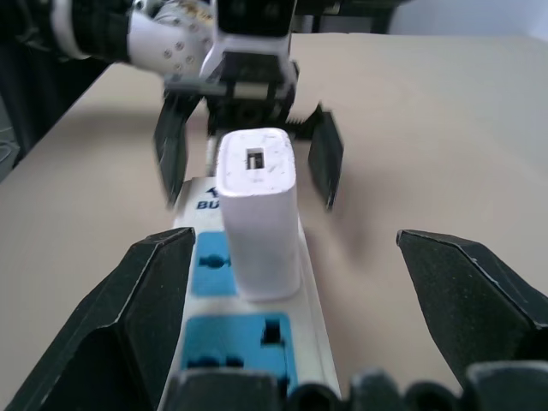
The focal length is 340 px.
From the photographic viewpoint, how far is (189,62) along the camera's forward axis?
0.863ft

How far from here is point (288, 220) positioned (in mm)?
104

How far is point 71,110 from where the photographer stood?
322mm

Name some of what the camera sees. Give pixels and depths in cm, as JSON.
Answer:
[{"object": "charger", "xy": [256, 205], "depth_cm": 10.0}]

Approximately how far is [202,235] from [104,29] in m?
0.211

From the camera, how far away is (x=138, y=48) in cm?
26.3

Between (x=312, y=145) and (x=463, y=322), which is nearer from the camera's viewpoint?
(x=463, y=322)

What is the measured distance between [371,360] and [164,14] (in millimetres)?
265

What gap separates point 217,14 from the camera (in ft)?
0.581

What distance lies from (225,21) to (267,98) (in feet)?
0.149

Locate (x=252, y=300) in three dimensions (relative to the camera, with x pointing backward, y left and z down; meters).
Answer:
(-0.120, 0.006, 0.033)

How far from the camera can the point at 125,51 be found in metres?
0.267

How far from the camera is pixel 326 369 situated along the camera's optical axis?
0.340 feet

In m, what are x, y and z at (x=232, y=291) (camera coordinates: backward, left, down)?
(-0.123, 0.014, 0.031)

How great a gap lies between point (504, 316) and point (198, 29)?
0.264 metres

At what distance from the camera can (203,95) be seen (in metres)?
0.192

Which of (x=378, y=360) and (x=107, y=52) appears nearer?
(x=378, y=360)

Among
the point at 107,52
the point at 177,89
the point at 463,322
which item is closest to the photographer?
the point at 463,322
